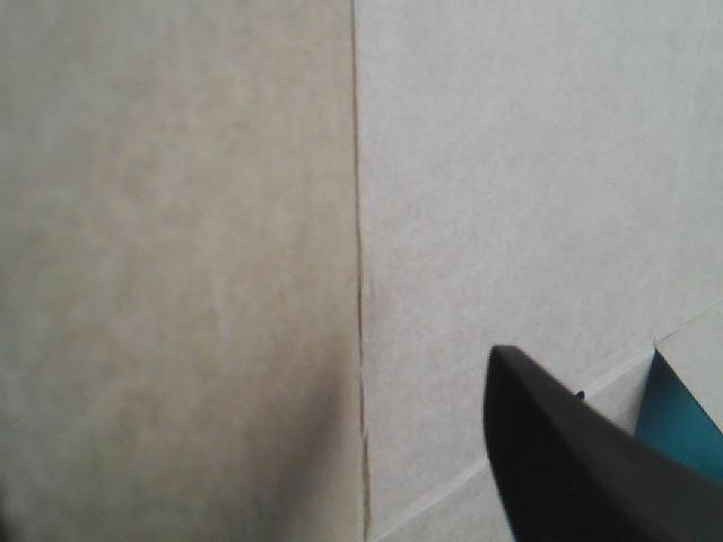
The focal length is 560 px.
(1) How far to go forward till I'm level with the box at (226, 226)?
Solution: Approximately 0.017 m
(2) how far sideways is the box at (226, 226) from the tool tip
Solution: Left: 0.031 m
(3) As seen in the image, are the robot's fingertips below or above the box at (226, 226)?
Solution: Below
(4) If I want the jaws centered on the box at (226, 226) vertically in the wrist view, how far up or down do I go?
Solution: Up: 0.031 m
